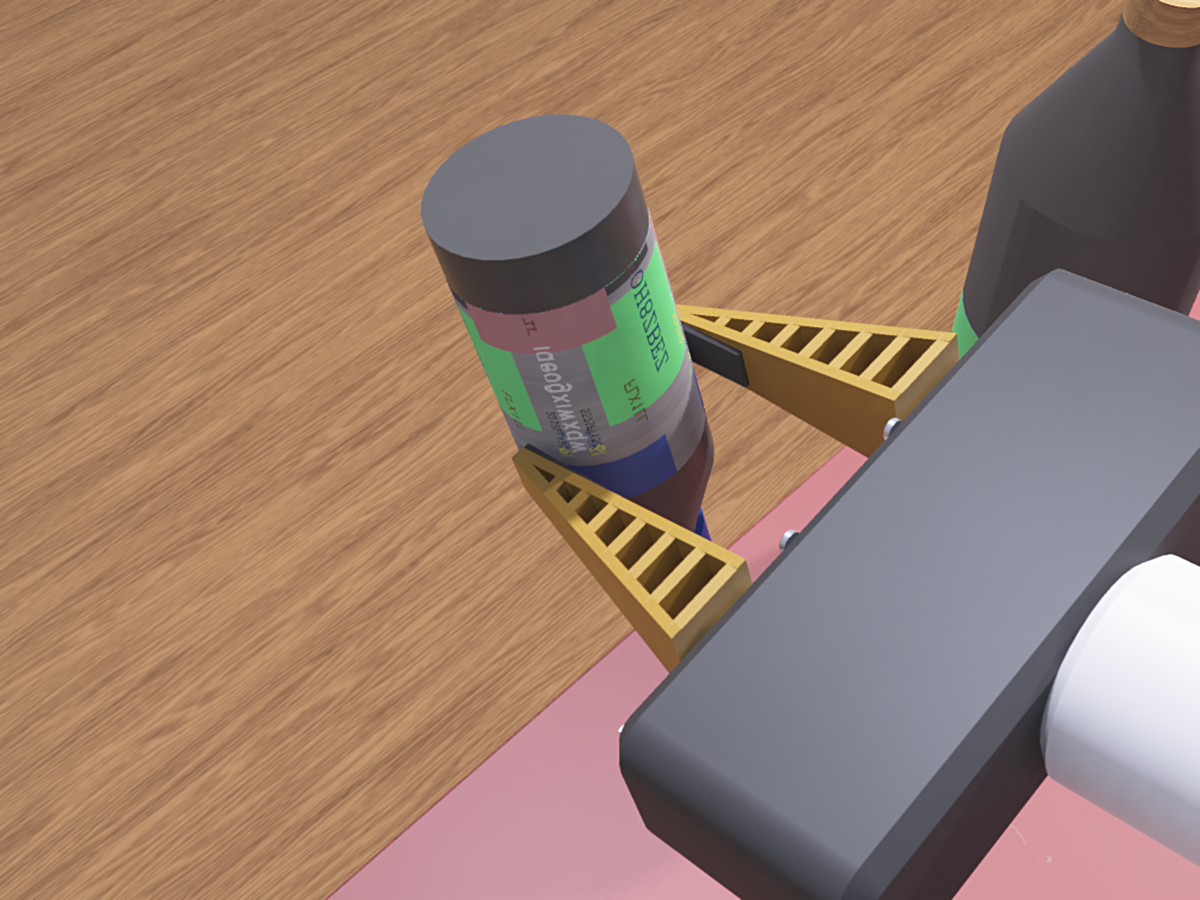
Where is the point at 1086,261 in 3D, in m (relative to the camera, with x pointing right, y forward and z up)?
(0.176, 0.560, 0.068)

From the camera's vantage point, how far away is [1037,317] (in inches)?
12.59

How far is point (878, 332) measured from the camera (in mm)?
339

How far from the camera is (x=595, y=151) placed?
31.8 centimetres

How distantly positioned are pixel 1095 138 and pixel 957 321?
12.3 centimetres

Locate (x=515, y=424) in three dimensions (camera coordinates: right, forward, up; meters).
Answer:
(-0.019, 0.349, 0.006)

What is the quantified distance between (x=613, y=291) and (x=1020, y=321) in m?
0.085

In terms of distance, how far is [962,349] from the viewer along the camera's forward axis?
0.642 m

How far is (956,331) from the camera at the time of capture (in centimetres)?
64.9

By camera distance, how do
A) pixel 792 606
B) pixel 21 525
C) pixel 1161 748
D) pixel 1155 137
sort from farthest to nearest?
pixel 21 525 → pixel 1155 137 → pixel 792 606 → pixel 1161 748

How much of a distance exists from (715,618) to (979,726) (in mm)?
61

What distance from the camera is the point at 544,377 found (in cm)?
32.7

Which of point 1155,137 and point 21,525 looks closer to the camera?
point 1155,137

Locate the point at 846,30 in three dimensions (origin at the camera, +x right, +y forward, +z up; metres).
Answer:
(0.358, 2.245, 0.610)

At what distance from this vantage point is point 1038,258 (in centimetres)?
57.2

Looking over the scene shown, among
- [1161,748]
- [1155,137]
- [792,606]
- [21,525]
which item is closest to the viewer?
[1161,748]

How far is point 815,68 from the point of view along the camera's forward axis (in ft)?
7.183

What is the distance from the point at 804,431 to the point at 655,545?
1.473 meters

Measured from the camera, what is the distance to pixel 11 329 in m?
1.871

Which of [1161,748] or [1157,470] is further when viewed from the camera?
[1157,470]

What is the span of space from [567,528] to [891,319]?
1599 mm

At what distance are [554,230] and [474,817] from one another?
41.2cm
